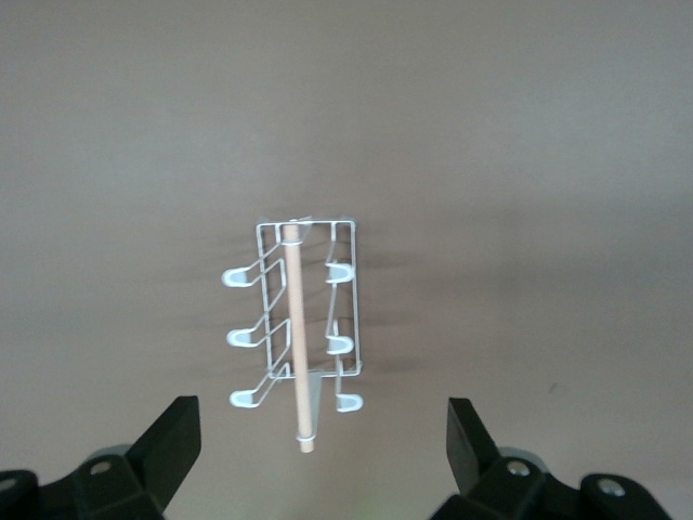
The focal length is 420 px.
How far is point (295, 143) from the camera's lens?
0.56 m

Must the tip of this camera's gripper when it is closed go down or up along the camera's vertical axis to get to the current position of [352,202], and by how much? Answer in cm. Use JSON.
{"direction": "up", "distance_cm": 14.8}

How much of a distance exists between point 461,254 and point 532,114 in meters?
0.21

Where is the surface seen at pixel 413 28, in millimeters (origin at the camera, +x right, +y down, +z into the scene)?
(81, -302, 534)

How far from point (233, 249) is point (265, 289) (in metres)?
0.07

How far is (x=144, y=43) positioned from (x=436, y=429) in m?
0.68

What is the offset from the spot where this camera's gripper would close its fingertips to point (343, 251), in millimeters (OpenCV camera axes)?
(2, -80, 424)

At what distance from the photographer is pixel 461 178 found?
0.57 m

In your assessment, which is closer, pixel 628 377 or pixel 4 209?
pixel 4 209

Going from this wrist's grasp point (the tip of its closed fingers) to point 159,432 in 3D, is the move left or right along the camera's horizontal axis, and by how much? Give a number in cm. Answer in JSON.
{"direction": "left", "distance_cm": 4.7}

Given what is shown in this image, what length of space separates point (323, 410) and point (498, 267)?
338 mm

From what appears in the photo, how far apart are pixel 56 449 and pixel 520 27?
90.6cm

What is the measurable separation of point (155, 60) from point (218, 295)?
12.66 inches

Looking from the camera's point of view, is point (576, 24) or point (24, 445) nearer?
point (576, 24)

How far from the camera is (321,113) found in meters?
0.55

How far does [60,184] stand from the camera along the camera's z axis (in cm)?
56.8

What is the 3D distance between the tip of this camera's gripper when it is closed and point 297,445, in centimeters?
54.2

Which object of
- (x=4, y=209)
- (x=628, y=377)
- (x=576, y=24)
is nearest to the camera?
(x=576, y=24)

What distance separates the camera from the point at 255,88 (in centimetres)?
54.7

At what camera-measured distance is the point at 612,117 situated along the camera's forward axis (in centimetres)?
55.9

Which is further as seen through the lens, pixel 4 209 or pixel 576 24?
pixel 4 209

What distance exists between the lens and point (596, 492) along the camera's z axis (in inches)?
3.76

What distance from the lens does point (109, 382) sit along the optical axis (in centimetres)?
62.8

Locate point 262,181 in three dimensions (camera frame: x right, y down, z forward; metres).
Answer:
(-0.119, -0.113, 0.571)

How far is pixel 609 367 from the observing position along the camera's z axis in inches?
24.87

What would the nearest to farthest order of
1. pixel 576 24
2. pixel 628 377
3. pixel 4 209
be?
pixel 576 24 < pixel 4 209 < pixel 628 377

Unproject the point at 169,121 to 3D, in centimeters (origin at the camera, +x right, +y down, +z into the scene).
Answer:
(-24.0, -19.0, 55.4)
